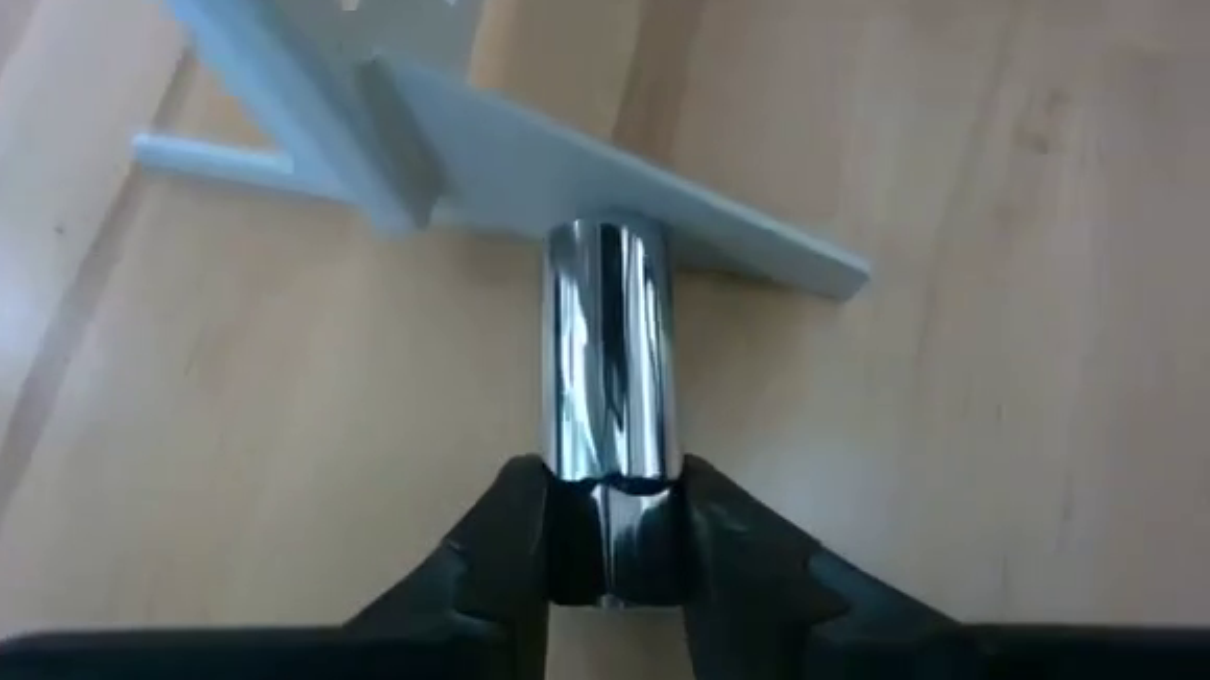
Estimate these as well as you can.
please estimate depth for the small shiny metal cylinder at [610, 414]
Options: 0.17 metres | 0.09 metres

0.09 metres

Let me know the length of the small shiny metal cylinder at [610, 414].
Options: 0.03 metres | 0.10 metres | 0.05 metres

0.05 metres

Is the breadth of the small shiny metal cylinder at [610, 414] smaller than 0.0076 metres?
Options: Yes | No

No

